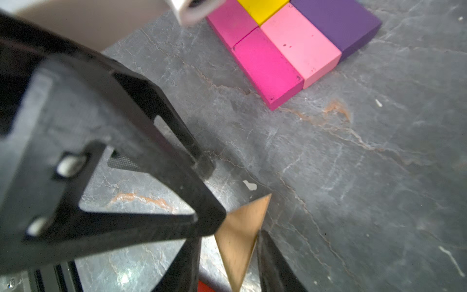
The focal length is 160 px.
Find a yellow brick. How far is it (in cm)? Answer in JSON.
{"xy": [261, 9], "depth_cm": 13.9}
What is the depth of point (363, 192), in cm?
10.6
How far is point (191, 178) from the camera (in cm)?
6.8
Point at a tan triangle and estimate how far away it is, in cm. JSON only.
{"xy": [236, 235], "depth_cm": 9.6}
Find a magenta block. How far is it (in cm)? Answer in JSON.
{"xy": [276, 80], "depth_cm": 12.3}
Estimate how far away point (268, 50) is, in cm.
13.0
